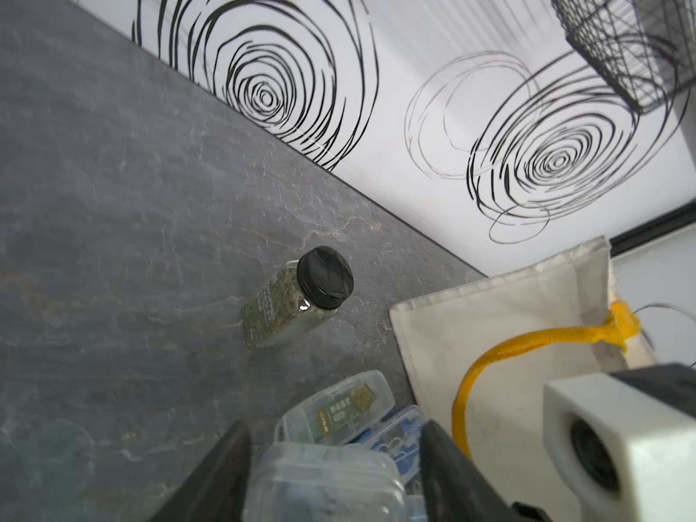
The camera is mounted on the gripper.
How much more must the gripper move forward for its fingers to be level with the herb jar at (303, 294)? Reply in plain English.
The approach-axis offset between the TCP and the herb jar at (303, 294) is 10.6 centimetres.
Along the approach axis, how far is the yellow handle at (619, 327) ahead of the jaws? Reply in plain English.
Ignoring sideways offset, the yellow handle at (619, 327) is ahead of the fingertips along the approach axis by 12.6 centimetres.
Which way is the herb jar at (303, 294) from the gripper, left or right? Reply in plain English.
For alignment with the herb jar at (303, 294), the direction of travel is left.
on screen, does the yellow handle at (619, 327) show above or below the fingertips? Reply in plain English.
In the image, the yellow handle at (619, 327) is above the fingertips.
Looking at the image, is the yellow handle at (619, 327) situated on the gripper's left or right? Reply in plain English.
For alignment with the yellow handle at (619, 327), the direction of travel is right.
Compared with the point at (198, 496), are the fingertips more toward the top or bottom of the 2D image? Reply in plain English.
The fingertips are nearer the top of the 2D image than the point at (198, 496).
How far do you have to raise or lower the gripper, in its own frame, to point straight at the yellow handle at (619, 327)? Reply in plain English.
The up/down move of the end effector in its own frame that lines it up with the yellow handle at (619, 327) is 6.1 centimetres down.
